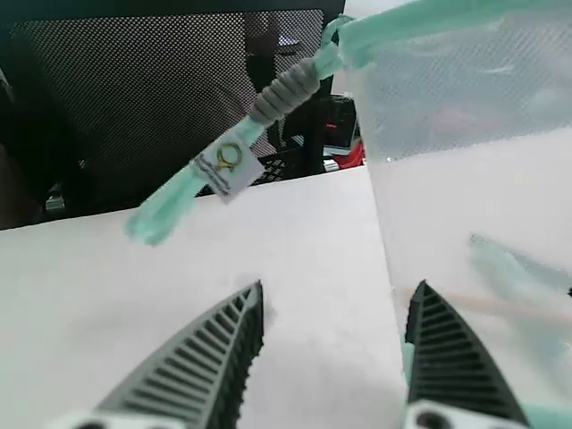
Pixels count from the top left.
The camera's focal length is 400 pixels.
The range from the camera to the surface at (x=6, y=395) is two hundred sixty-seven millimetres.
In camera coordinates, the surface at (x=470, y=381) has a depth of eighty-two millimetres.
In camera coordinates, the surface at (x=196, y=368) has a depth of ninety-two millimetres.
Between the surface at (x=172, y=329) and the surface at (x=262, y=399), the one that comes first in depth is the surface at (x=262, y=399).
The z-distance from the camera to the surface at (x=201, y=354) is ninety-seven millimetres.
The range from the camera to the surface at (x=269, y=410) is two hundred thirty-six millimetres.
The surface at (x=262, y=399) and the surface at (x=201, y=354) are one hundred sixty-five millimetres apart.
